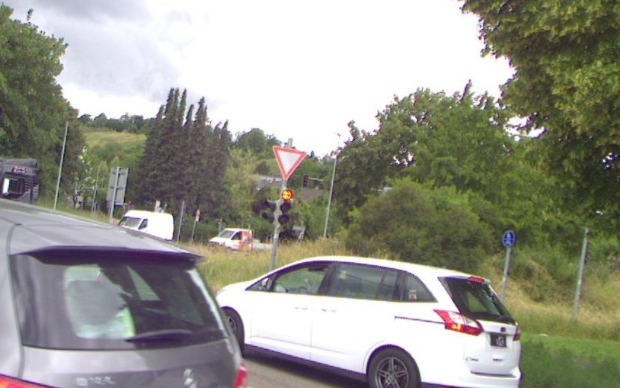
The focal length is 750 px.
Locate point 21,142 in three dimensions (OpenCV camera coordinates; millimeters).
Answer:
(-23819, -4171, 59398)

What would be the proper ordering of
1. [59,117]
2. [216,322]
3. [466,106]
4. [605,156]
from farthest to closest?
1. [59,117]
2. [466,106]
3. [605,156]
4. [216,322]

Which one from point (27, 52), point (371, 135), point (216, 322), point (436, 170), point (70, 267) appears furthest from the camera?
point (27, 52)

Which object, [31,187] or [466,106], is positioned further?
[466,106]

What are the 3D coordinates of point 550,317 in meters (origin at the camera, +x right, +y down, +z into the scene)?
(7.44, 3.83, 25.88)

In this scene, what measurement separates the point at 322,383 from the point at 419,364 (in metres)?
1.43

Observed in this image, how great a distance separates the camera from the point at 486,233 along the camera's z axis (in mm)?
28618

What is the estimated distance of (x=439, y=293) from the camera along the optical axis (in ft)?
29.7

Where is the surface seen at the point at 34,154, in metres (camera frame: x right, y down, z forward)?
(-23.02, -3.27, 60.24)

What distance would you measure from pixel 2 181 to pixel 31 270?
30955 mm

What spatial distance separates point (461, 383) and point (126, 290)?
22.1 ft

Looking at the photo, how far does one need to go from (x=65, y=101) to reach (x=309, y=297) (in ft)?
220

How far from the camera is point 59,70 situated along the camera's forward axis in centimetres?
6184

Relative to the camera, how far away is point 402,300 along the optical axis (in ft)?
30.2

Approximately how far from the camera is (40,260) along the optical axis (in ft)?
7.90

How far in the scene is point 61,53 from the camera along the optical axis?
60.2 metres

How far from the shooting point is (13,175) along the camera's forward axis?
3135cm

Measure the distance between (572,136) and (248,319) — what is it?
35.3 feet

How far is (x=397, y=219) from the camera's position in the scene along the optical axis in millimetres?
28030

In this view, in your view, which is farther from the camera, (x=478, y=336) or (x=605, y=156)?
(x=605, y=156)

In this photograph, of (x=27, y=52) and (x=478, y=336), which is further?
(x=27, y=52)

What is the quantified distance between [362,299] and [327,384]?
118 cm

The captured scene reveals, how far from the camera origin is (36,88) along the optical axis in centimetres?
5942
